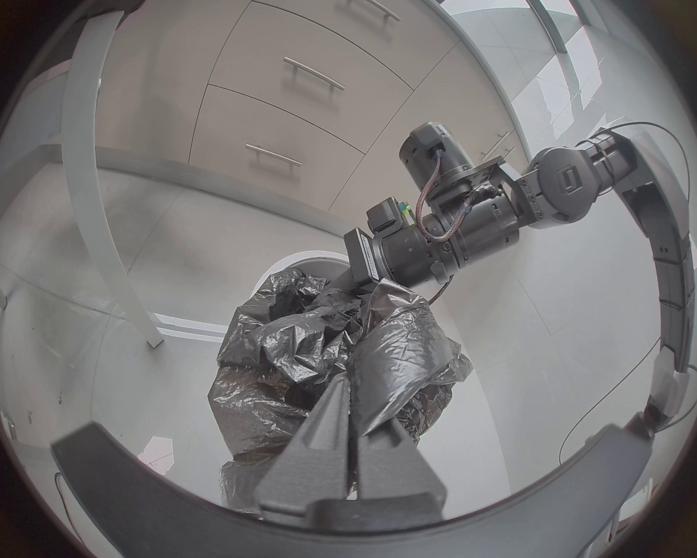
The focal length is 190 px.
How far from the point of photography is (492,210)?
4.76 inches

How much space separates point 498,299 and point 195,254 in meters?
1.169

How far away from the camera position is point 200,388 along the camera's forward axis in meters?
0.242

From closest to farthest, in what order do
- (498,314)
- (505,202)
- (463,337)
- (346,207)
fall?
(505,202), (346,207), (498,314), (463,337)

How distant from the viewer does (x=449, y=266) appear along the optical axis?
0.146m

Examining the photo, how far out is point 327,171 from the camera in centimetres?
49.8

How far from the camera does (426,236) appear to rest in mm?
144

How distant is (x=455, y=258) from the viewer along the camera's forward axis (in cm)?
14.2

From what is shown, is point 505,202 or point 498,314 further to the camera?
point 498,314

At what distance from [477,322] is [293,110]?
3.646 feet

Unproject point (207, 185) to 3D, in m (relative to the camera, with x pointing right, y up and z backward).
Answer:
(-0.457, 0.307, -0.482)

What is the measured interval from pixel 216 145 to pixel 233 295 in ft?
1.294

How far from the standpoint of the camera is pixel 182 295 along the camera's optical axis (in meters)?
0.311

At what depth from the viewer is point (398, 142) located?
45.4 centimetres

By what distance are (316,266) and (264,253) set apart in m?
0.330

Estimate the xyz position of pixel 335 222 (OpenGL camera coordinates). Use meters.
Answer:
(-0.049, 0.220, -0.704)

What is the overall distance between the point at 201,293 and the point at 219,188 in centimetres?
38.2

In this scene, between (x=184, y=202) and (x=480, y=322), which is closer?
(x=184, y=202)

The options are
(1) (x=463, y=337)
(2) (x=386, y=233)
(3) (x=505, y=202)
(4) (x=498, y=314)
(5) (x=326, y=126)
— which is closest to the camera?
(3) (x=505, y=202)

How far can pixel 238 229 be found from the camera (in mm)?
499

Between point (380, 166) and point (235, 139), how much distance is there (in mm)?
413

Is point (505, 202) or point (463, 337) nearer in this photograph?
point (505, 202)

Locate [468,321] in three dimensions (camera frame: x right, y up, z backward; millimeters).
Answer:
(628, -218, -863)
